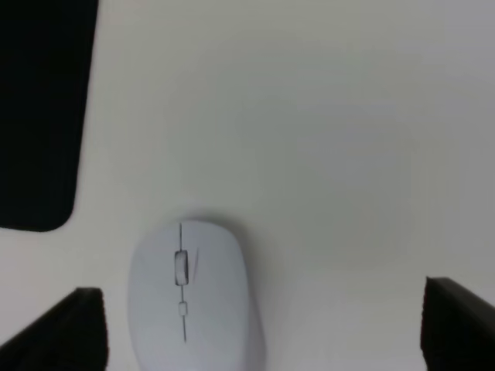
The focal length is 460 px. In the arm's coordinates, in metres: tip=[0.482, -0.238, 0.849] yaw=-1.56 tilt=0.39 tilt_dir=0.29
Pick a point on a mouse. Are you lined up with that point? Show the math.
Mouse: at (189, 294)
Going straight down, the gripper lands at: (281, 241)
Offset right in the picture ~ -0.044 m
Offset up in the picture ~ -0.023 m
Picture right, in the arm's axes = (cos(yaw), sin(yaw)) = (cos(-1.56), sin(-1.56)) = (0.011, -1.000)
Picture up, in the arm's axes = (-sin(yaw), cos(yaw)) = (1.000, 0.011)
Move = offset right * picture right + offset up * picture up = -0.044 * (0.011, -1.000) + (-0.023) * (1.000, 0.011) = (-0.023, 0.044) m
New position = tip + move = (0.482, -0.238) + (-0.023, 0.044) = (0.459, -0.194) m
Length of the move = sqrt((-0.023)**2 + 0.044**2) = 0.050 m
Lined up (within 0.02 m)? 0.050 >= 0.02, so no
